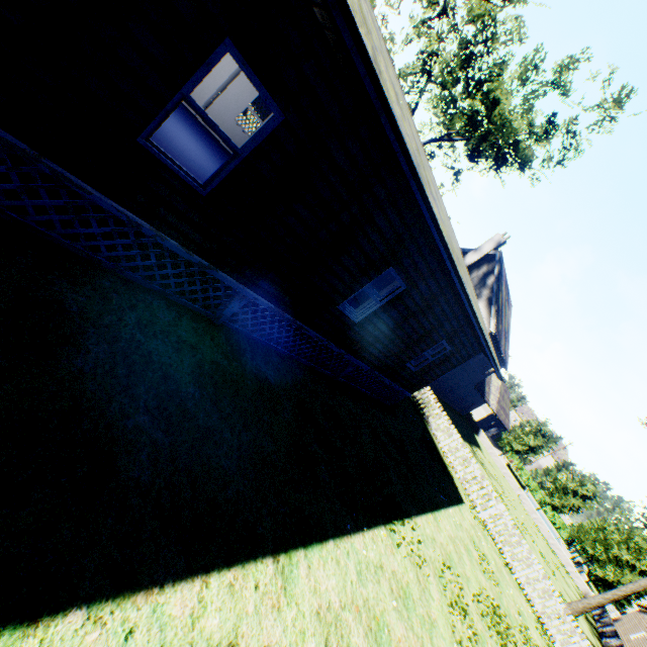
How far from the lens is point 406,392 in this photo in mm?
13602

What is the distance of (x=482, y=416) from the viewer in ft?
154

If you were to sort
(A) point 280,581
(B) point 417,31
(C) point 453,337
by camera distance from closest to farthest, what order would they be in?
(A) point 280,581
(C) point 453,337
(B) point 417,31

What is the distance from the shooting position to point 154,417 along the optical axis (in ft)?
13.9

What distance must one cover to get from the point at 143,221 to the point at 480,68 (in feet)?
88.9

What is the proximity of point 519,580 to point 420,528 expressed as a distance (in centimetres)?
941

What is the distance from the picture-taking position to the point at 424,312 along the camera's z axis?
9430 mm

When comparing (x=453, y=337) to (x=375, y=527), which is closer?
(x=375, y=527)

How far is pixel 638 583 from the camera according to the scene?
60.1ft

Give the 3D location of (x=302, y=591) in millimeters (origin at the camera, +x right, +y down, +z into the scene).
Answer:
(-289, 3737, 4504)

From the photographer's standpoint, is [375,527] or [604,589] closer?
[375,527]

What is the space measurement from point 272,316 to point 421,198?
5.90 metres

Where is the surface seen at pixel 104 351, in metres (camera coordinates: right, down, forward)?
(-2.85, 0.36, 4.21)

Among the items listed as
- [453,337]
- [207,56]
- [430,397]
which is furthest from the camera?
[430,397]

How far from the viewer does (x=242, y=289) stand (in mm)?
6223

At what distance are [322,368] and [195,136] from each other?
856 cm

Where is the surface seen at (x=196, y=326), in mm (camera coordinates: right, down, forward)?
(-2425, 48, 6184)

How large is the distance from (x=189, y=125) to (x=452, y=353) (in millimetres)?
12271

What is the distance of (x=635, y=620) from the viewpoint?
1534 inches

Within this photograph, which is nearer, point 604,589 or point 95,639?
point 95,639

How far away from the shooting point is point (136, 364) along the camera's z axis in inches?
177

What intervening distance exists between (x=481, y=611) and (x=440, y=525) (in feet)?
7.24

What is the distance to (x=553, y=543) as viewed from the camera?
3441 centimetres
